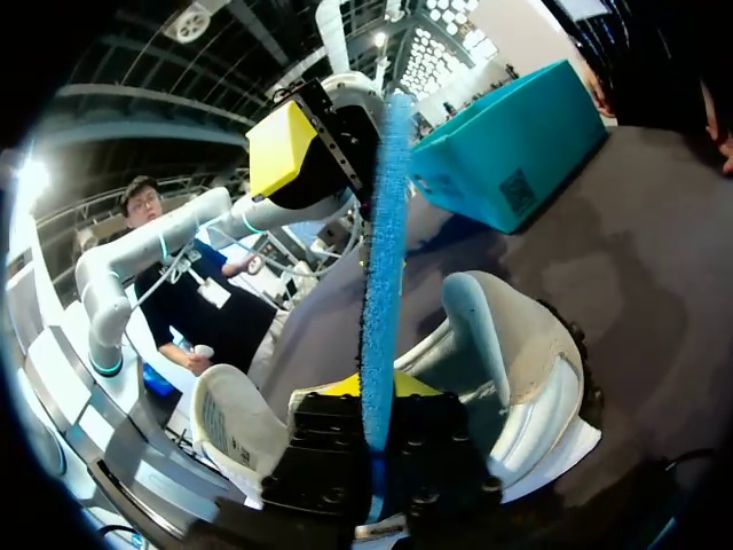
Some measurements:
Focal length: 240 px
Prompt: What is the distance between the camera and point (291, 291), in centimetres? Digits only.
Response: 346.3

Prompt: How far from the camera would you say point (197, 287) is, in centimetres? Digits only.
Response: 76.1

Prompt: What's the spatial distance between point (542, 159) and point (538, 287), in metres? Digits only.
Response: 0.173

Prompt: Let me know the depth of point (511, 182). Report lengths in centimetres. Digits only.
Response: 23.6

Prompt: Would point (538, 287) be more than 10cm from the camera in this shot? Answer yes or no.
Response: yes

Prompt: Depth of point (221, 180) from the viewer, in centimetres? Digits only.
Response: 571.0

